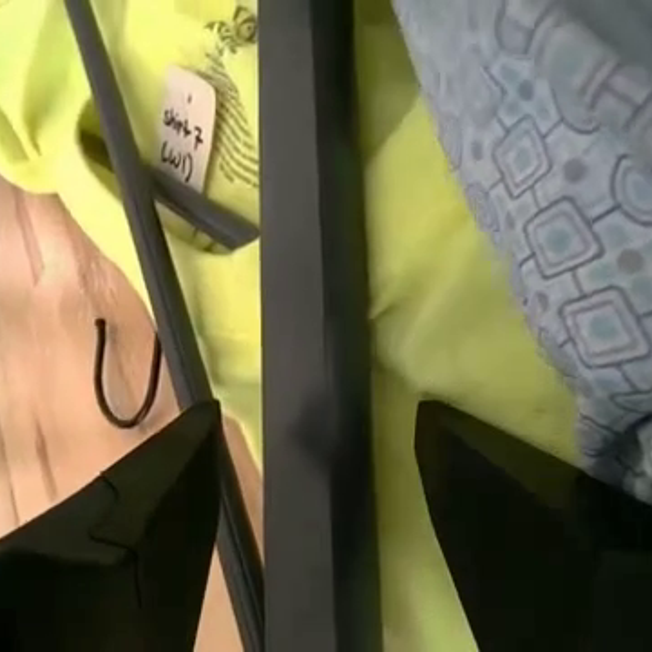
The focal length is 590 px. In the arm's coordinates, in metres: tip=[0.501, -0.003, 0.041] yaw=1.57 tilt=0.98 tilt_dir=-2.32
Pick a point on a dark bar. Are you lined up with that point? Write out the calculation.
Dark bar: pixel (323, 618)
Going straight down, the gripper lands at: (327, 424)
Gap right in the image ≈ -0.001 m
Gap up in the image ≈ -0.033 m
Image right, in the arm's axes = (cos(yaw), sin(yaw)) = (cos(1.57), sin(1.57)) = (0.001, 1.000)
Image up, in the arm's axes = (-sin(yaw), cos(yaw)) = (-1.000, 0.001)
Move = gap right × image right + gap up × image up = -0.001 × (0.001, 1.000) + (-0.033) × (-1.000, 0.001) = (0.033, -0.001) m
Goal = tip + move = (0.501, -0.003) + (0.033, -0.001) = (0.534, -0.004) m
Distance to move = √(0.033² + (-0.001)²) = 0.033 m
Lined up (within 0.02 m)? 0.033 ≥ 0.02, so no
